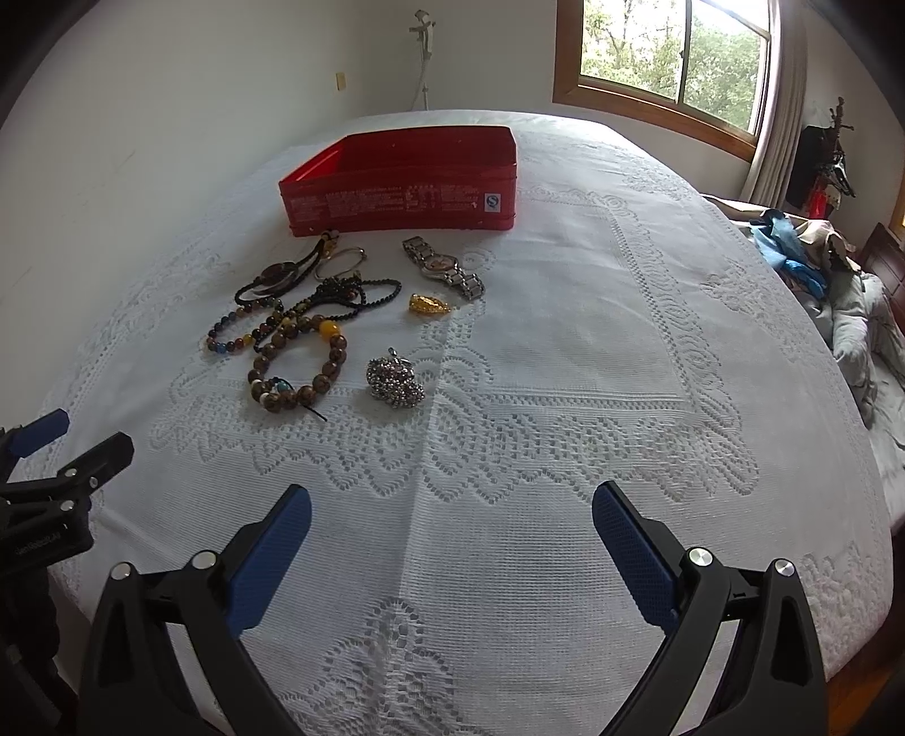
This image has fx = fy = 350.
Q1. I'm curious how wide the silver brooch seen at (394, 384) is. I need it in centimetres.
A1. 2.7

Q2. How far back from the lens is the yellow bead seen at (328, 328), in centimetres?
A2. 22.0

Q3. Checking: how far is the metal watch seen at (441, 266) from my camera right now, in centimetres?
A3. 26.3

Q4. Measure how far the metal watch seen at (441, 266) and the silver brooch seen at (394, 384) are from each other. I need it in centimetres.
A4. 12.2

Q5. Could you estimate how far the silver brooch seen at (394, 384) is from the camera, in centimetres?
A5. 18.9

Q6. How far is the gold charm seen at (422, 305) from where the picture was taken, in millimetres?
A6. 235

